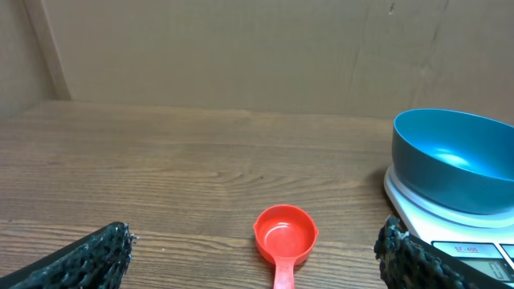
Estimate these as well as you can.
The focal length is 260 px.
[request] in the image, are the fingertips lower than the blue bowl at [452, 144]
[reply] yes
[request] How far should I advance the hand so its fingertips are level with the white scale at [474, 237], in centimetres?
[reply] about 13.6 centimetres
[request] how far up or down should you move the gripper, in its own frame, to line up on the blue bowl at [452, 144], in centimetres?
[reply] 9.3 centimetres down
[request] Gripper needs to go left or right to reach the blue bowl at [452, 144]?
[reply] right
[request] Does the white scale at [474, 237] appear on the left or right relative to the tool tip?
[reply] right
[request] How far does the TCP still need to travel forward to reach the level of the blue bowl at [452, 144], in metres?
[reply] about 0.267 metres
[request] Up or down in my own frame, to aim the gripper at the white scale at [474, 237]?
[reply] down
